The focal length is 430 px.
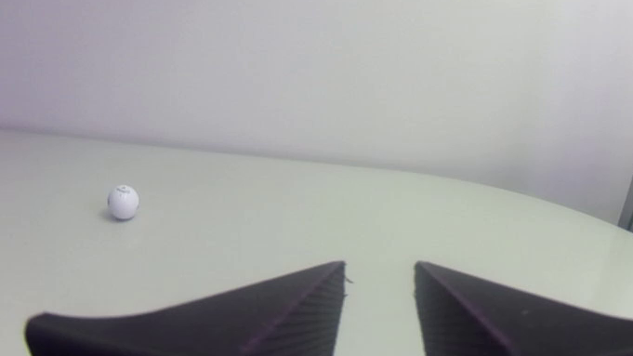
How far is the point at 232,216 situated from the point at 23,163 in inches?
17.67

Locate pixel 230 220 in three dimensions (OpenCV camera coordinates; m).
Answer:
(-0.111, 0.055, 0.541)

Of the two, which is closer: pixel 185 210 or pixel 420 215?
pixel 185 210

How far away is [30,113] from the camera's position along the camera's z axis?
0.809m

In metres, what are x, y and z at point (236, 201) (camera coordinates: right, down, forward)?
(-0.115, 0.033, 0.603)

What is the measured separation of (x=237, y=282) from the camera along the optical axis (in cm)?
41.5

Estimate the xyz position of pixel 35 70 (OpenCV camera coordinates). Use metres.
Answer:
(-0.634, -0.223, 0.771)

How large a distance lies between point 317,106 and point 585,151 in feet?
1.884

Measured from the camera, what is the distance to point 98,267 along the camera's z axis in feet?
1.323

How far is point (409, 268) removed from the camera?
0.461 meters

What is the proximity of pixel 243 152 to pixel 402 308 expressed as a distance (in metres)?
0.510

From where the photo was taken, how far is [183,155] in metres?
0.767

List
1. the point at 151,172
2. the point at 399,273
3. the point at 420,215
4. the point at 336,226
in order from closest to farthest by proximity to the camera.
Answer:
1. the point at 399,273
2. the point at 336,226
3. the point at 420,215
4. the point at 151,172

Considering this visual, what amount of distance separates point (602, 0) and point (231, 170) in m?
0.794

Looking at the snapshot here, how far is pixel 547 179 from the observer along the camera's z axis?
80.9 cm

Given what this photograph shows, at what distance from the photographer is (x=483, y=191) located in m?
0.719

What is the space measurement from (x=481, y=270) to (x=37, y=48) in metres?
0.941

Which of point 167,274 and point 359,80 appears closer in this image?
point 167,274

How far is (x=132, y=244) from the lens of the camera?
0.457m

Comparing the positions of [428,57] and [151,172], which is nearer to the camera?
[151,172]

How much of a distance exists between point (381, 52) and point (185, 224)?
454mm

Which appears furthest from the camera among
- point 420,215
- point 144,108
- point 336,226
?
point 144,108

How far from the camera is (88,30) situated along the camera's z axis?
29.02 inches
